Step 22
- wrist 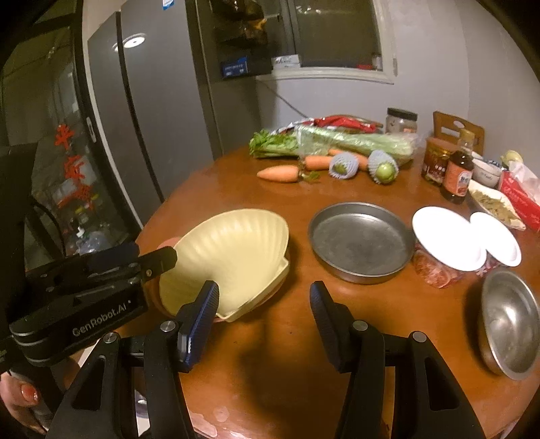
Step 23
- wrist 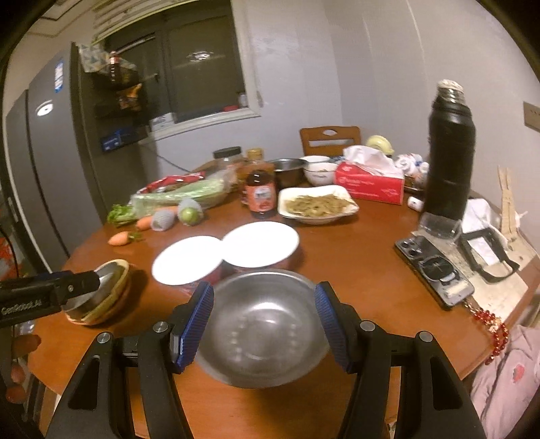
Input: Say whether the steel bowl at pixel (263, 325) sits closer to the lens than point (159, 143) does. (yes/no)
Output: yes
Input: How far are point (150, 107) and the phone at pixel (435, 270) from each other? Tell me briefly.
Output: Point (150, 107) and the phone at pixel (435, 270) are 70.5 inches apart.
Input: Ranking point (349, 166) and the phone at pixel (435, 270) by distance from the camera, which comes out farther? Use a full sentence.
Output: Between point (349, 166) and the phone at pixel (435, 270), the one lying at greater depth is point (349, 166).
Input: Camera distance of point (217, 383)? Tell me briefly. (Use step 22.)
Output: Measured from the camera, point (217, 383) is 5.6 inches away.
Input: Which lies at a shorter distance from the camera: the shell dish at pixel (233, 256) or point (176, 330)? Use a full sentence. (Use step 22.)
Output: Measured from the camera, the closer of the shell dish at pixel (233, 256) and point (176, 330) is point (176, 330).
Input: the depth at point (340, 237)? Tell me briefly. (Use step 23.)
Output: In camera coordinates, point (340, 237) has a depth of 14.1 inches.
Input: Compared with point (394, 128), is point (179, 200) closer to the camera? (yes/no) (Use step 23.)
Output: yes
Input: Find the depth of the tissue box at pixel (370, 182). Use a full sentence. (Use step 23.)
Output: In camera coordinates, the tissue box at pixel (370, 182) has a depth of 17.4 inches.
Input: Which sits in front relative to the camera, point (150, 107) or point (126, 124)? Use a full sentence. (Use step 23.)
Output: Of the two, point (150, 107) and point (126, 124), the one nearest the camera is point (126, 124).
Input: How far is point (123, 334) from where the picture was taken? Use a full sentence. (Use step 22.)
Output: The estimated depth of point (123, 334) from the camera is 7.0 inches.
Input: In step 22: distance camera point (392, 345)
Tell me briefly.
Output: From the lens, point (392, 345) is about 2.5 inches away.
